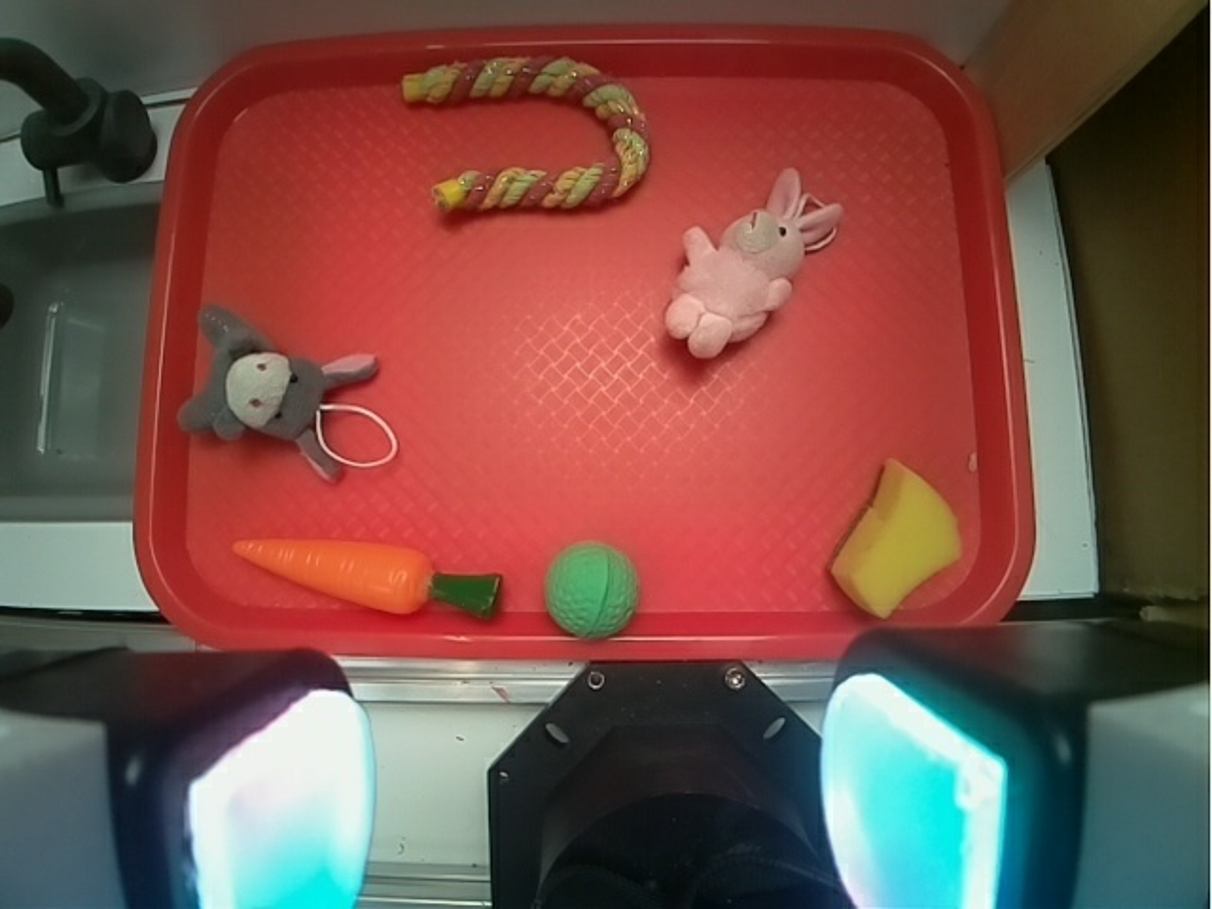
Measure the green sponge near (898, 542) for me, longest side.
A) 2cm B) 6cm C) 10cm D) 3cm
-> B)
How much jaw opening does the pale green ball near (591, 588) require?
A) 4cm B) 7cm
-> A)
The green sponge near (898, 542) width?
A) 7cm B) 4cm C) 2cm D) 11cm
-> B)
Give an estimate of the distance between the toy carrot near (351, 572) and the pink bunny near (743, 281).
A) 12cm B) 21cm
-> B)
